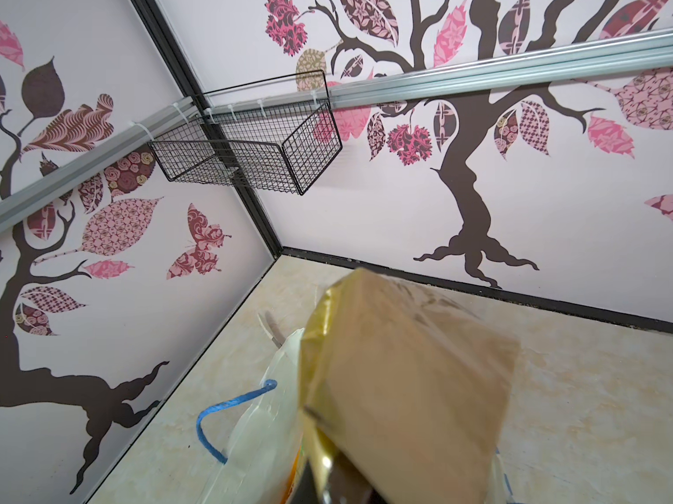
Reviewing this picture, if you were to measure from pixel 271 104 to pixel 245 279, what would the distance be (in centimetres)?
49.7

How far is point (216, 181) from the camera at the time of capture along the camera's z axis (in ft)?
2.021

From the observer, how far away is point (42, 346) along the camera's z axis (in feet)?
1.777

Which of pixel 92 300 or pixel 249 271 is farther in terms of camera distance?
pixel 249 271

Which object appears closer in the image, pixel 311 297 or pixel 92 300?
pixel 92 300

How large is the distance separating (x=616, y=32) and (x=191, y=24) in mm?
676

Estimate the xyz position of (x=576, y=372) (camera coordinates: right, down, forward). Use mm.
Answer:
(393, 183, 476)

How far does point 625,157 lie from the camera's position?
39.3 cm

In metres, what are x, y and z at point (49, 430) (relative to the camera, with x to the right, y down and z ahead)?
(-0.516, 0.301, 0.571)

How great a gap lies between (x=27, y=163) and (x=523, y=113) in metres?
0.769

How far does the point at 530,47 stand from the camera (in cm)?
35.8

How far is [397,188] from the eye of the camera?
61.0cm

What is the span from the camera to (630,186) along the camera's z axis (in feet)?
1.354

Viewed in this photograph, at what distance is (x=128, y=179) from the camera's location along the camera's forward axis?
1.981ft

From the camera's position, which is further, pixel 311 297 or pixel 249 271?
pixel 249 271

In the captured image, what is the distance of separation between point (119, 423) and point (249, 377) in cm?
28.9

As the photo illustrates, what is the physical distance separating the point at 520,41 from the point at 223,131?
2.019 feet

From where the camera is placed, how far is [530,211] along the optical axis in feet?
1.666

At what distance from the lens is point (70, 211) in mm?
539

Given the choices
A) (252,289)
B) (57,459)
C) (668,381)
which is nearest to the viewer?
(668,381)

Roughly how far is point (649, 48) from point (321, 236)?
2.232 ft

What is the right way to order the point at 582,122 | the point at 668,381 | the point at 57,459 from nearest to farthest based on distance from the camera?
the point at 582,122
the point at 668,381
the point at 57,459

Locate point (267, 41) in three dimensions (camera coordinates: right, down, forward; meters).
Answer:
(-0.123, -0.352, 0.520)
